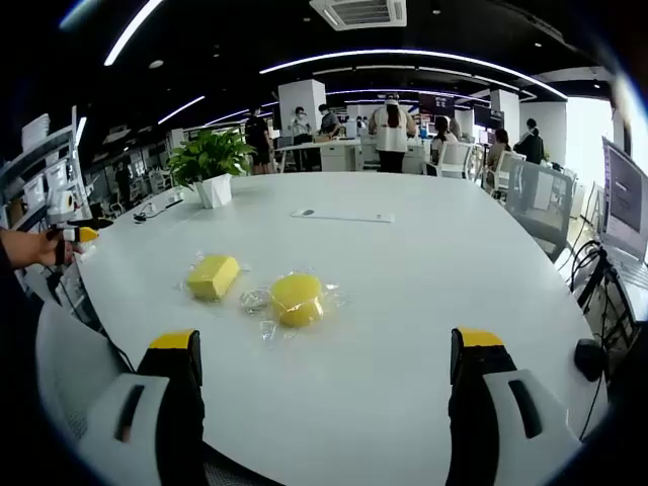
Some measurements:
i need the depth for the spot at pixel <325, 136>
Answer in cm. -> 370 cm
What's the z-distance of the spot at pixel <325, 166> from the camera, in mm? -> 3196 mm
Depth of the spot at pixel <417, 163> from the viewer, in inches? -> 107 in
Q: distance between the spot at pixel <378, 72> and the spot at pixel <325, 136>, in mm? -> 2781 mm
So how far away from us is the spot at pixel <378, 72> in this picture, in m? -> 4.17 m
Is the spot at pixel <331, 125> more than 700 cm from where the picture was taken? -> nope
